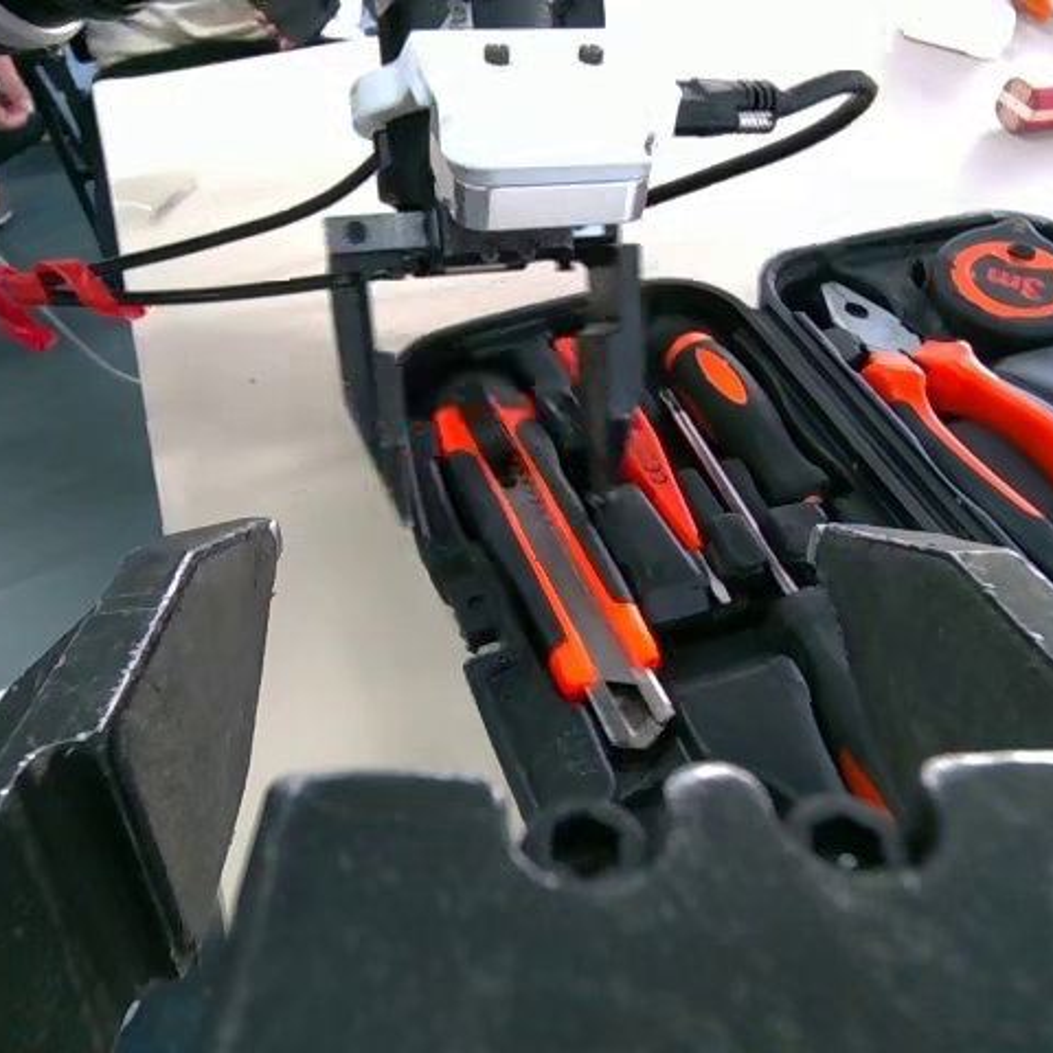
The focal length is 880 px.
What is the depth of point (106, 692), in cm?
6.1
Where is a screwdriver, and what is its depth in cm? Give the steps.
Location: (711, 382)
Opposite edges: (710, 433), (761, 389)
Apparent size = sqrt((761 - 710)**2 + (433 - 389)**2) = 67 px
Physical size ~ 2.2 cm
Depth = focal length * physical size / apparent size = 880 * 2.2 / 67 = 28.9 cm
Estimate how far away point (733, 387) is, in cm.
29.1
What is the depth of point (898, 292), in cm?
32.5
